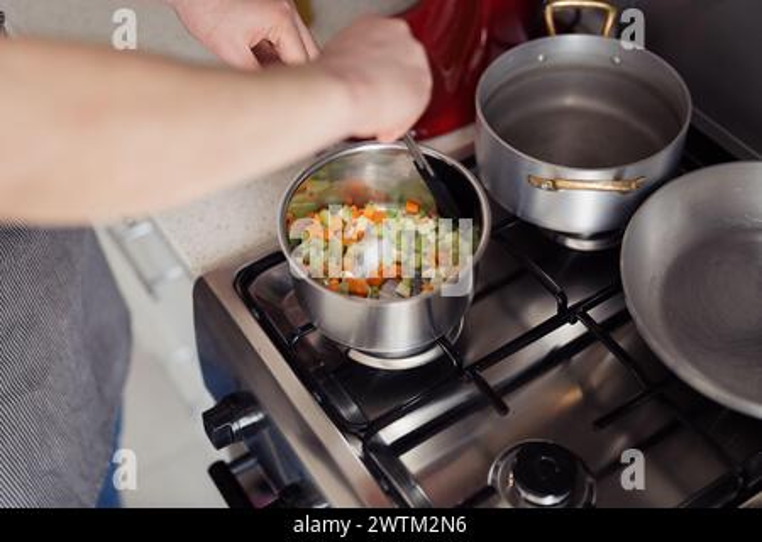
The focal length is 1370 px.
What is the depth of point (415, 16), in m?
1.391
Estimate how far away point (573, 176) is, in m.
1.250
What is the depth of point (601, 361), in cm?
127.4
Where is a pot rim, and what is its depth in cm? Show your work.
Pixel: (571, 168)
Edges: (476, 99), (691, 114)
Span in pixels = √((691 − 476)² + (114 − 99)²) = 216 px
Real span ≈ 19.6 cm
Depth = focal length × real span / span in pixels = 1370 × 19.6 / 216 = 124.3 cm
